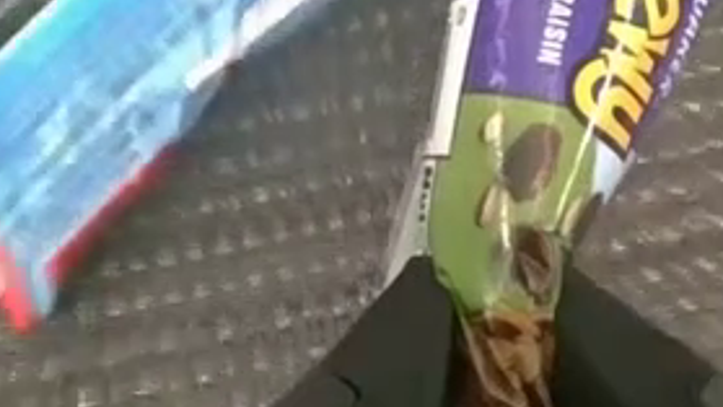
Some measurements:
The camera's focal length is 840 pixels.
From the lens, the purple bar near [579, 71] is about 3.9 inches away.
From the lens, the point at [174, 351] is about 5.9 inches away.
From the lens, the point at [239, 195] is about 5.9 inches away.
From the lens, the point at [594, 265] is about 6.0 inches away.
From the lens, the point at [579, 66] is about 3.9 inches away.
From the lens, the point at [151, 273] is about 5.9 inches away.
